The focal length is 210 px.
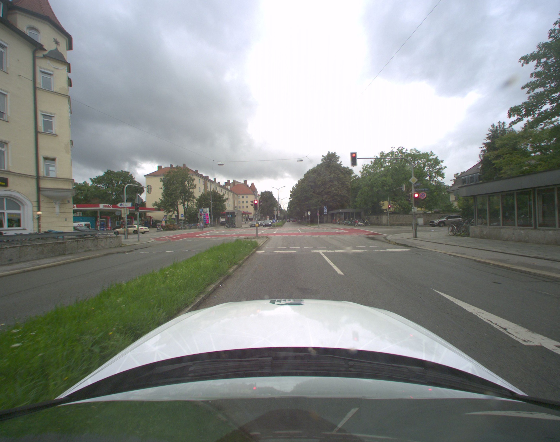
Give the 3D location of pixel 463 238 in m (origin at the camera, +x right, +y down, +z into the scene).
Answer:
(10.43, 1.08, 12.14)

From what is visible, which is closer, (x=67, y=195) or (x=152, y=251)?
(x=152, y=251)

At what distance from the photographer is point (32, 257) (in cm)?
920

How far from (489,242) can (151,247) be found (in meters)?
19.0

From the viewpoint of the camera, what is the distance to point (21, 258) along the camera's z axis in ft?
28.9

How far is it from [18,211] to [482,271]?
26.9 m

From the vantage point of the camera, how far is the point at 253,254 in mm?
8968

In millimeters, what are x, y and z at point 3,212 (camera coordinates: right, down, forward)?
(-19543, -516, 14599)

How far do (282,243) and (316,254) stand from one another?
442 cm

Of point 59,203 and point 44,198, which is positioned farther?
point 59,203

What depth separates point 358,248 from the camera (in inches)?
406

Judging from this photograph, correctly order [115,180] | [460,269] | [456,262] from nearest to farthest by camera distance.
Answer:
[460,269] < [456,262] < [115,180]

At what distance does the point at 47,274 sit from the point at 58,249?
4764mm

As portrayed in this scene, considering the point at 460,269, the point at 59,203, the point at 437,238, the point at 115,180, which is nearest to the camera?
the point at 460,269

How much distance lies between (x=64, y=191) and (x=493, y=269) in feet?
88.6

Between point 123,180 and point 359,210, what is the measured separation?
69854 mm

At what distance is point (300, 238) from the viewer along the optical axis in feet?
54.0

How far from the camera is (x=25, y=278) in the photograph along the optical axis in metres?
6.58

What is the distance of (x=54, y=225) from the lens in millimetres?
17549

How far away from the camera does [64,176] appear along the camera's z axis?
17530mm

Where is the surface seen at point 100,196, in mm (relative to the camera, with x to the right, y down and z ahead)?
(-56237, -7195, 64165)

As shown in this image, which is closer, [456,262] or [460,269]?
[460,269]

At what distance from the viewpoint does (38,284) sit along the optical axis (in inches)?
226
